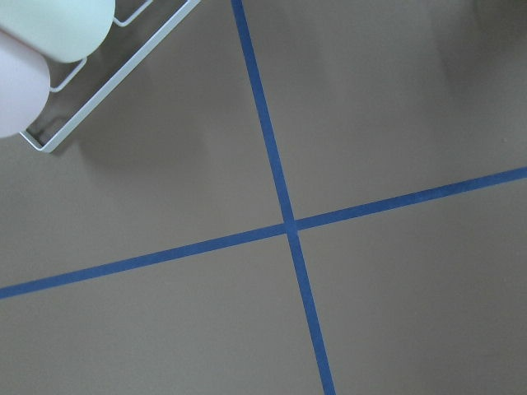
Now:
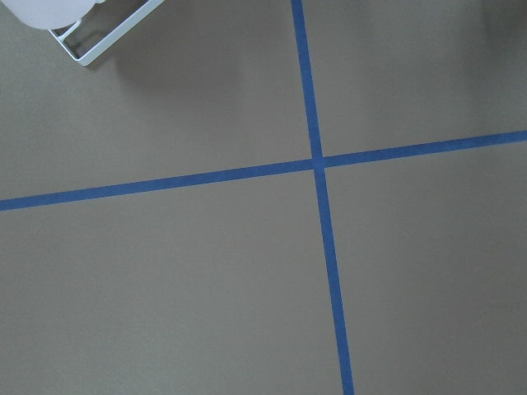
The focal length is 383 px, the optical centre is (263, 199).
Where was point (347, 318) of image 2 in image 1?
[336, 382]
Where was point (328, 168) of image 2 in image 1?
[301, 230]
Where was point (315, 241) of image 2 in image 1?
[296, 306]
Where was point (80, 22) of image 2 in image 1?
[41, 110]
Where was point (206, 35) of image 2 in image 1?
[166, 110]
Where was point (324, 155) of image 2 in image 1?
[295, 218]
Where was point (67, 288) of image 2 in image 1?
[51, 376]
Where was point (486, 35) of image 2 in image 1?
[446, 82]
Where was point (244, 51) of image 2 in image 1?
[206, 122]
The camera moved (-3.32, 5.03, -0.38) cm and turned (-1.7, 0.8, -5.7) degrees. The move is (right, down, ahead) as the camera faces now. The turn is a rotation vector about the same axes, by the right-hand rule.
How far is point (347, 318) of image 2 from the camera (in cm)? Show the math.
In image 1: (336, 382)
Lens distortion: small
With the camera's turn undone = (336, 382) rotated by (1.7, -0.8, 5.7) degrees = (312, 374)
Disparity in y = 374 − 318 = 56 px
Pixels from centre = 374 − 199 = 175 px
Depth = (focal length × move down − pixels from centre × move ahead) ÷ disparity = (383 × 5.03 − 175 × (-0.38)) ÷ 56 = (1926.49 − (-66.5)) ÷ 56 = 1992.99 ÷ 56 = 35.6 cm
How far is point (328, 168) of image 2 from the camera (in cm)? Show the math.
In image 1: (301, 230)
Lens distortion: small
With the camera's turn undone = (301, 230) rotated by (1.7, -0.8, 5.7) degrees = (293, 222)
Disparity in y = 222 − 168 = 54 px
Pixels from centre = 222 − 199 = 23 px
Depth = (focal length × move down − pixels from centre × move ahead) ÷ disparity = (383 × 5.03 − 23 × (-0.38)) ÷ 54 = (1926.49 − (-8.74)) ÷ 54 = 1935.23 ÷ 54 = 35.8 cm
